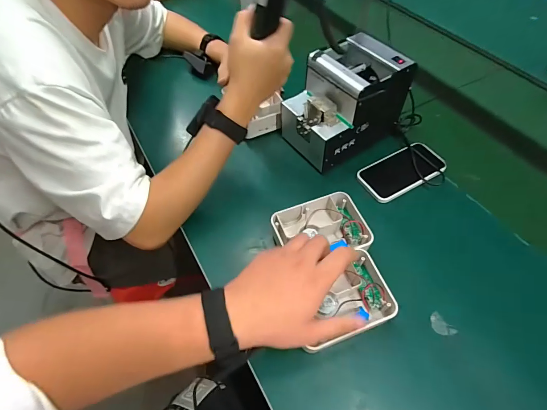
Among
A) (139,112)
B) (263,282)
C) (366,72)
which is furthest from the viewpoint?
(139,112)

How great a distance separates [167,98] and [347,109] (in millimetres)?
456

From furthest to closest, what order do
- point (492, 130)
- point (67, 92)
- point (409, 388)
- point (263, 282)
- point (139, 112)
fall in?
1. point (139, 112)
2. point (492, 130)
3. point (409, 388)
4. point (67, 92)
5. point (263, 282)

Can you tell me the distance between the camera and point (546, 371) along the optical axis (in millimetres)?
362

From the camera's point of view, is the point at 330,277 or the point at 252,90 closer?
the point at 330,277

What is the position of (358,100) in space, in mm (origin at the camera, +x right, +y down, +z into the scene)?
(128, -156, 472)

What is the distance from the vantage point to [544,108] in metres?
0.830

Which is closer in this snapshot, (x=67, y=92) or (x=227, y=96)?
(x=67, y=92)

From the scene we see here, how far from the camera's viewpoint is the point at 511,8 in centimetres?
95.3

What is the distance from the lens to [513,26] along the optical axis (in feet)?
3.075

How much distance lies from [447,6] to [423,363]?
1213mm

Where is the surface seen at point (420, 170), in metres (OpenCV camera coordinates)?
(0.255, -0.059, 0.533)

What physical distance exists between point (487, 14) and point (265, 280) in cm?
119.8

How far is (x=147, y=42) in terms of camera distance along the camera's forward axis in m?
0.752

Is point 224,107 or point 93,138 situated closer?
point 93,138

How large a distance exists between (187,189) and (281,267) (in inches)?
7.73

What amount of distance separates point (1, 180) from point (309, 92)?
20.24 inches

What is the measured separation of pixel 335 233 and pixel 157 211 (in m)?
0.262

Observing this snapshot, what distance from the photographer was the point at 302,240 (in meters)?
0.375

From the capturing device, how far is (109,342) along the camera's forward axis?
287 millimetres

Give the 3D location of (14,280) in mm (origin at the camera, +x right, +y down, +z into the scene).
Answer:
(-1071, 318, 1286)

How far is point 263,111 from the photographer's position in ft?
2.019

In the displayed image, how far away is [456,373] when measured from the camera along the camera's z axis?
1.339ft
